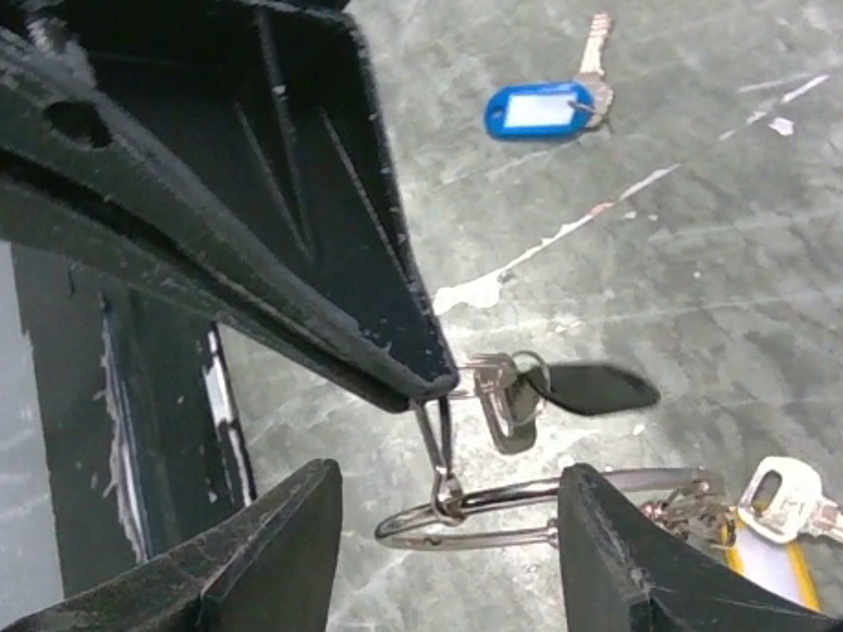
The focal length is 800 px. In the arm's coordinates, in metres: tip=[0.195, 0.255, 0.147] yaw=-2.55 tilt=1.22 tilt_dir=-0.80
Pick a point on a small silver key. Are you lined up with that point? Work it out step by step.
Small silver key: pixel (783, 505)
Where the gripper would land if lowered vertically: (647, 547)
Gap right in the picture ~ 0.044 m
Gap up in the picture ~ 0.010 m
Picture right, in the arm's axes = (cos(yaw), sin(yaw)) = (cos(-2.55), sin(-2.55)) = (-0.830, -0.558)
Picture up, in the arm's axes = (-sin(yaw), cos(yaw)) = (0.558, -0.830)
Move = gap right * picture right + gap up * picture up = 0.044 * (-0.830, -0.558) + 0.010 * (0.558, -0.830) = (-0.031, -0.033) m
New position = tip + move = (0.195, 0.255) + (-0.031, -0.033) = (0.164, 0.222) m
Length of the move = sqrt((-0.031)**2 + (-0.033)**2) = 0.045 m
Lined up (within 0.02 m)? 0.045 >= 0.02, so no
